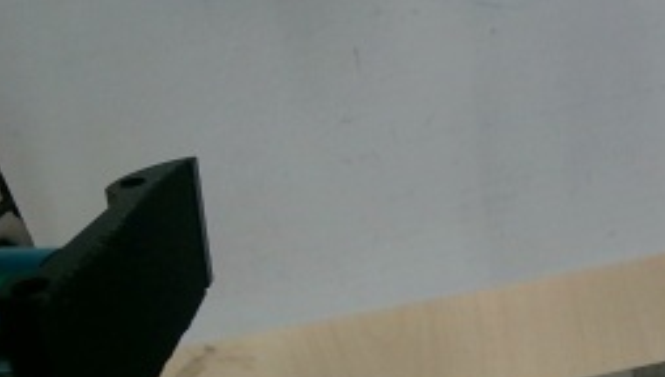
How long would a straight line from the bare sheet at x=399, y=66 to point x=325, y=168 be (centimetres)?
Just about 8.3cm.
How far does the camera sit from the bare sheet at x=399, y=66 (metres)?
0.347m, roughly.
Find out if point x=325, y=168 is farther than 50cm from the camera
nope
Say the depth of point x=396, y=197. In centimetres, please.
Its depth is about 38.3cm.
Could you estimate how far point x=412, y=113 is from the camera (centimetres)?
It's about 35.9cm away.
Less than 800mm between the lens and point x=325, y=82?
yep
